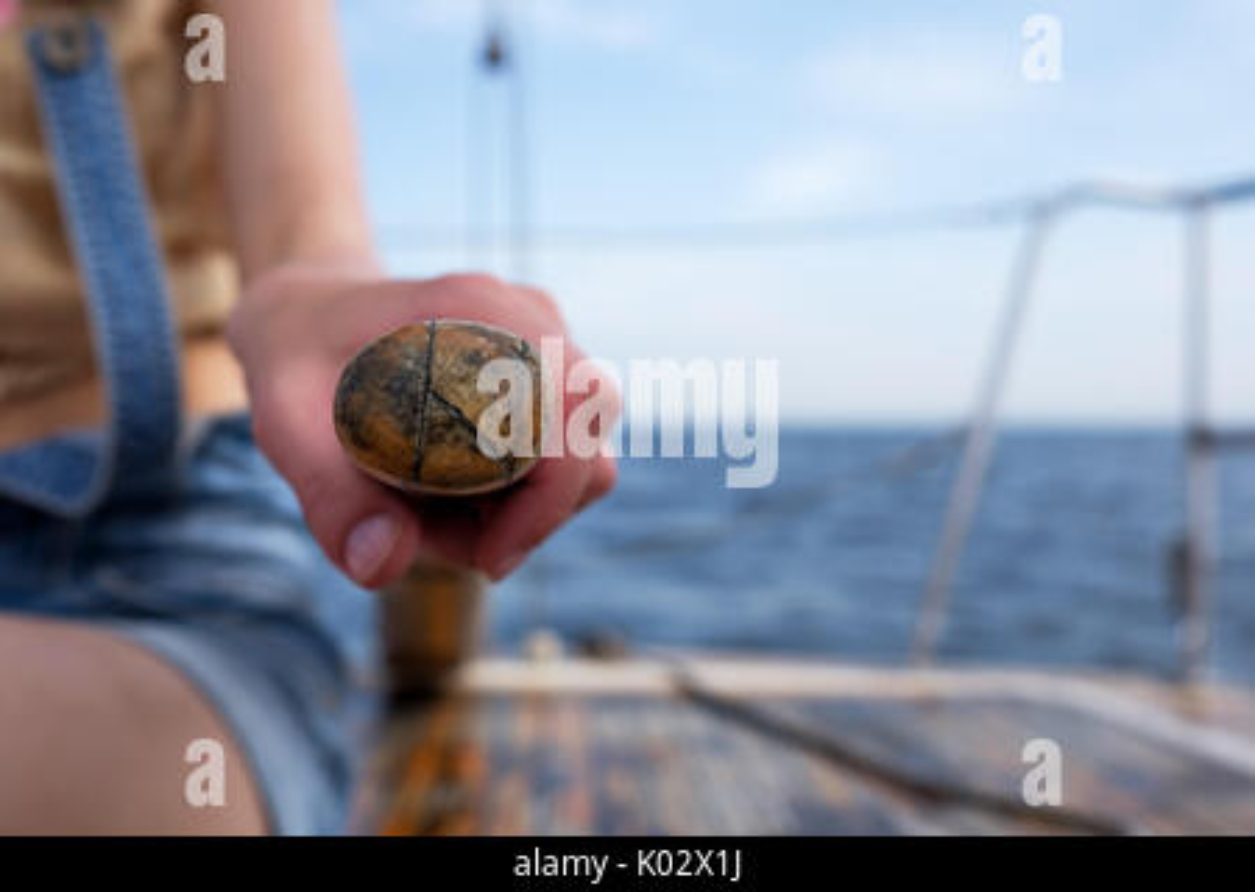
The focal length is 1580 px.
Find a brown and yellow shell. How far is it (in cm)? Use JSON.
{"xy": [430, 408], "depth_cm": 35.7}
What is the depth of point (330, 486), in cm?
37.3
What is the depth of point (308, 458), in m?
0.380
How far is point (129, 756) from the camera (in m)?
0.500
